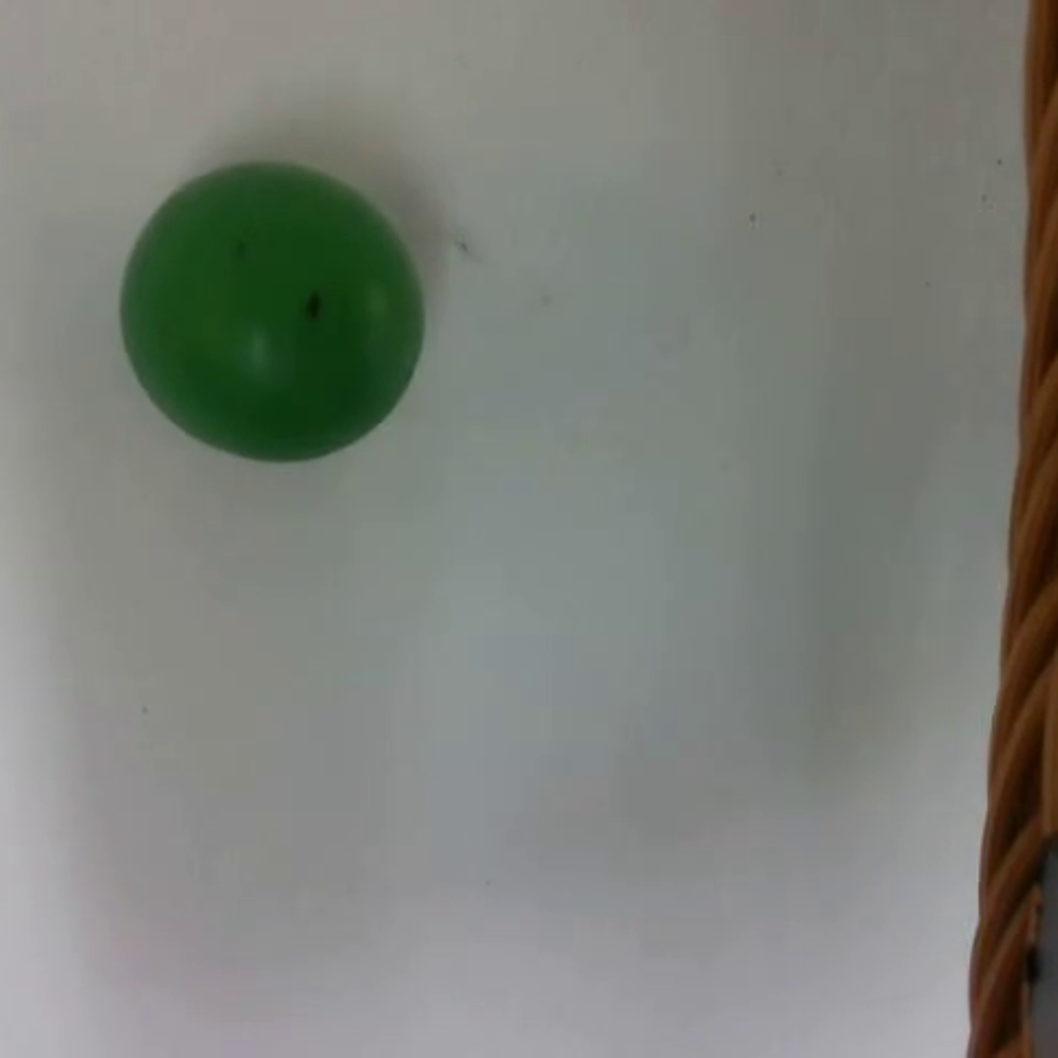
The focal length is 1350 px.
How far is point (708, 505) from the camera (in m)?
0.276
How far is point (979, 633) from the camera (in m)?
0.320
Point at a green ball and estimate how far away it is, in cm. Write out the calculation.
Location: (274, 298)
Endpoints: (122, 311), (422, 311)
Span in pixels = 422 - 122 = 300 px
Real span: about 4.3 cm
Depth = focal length * real span / span in pixels = 1350 * 4.3 / 300 = 19.4 cm
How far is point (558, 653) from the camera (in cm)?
26.4
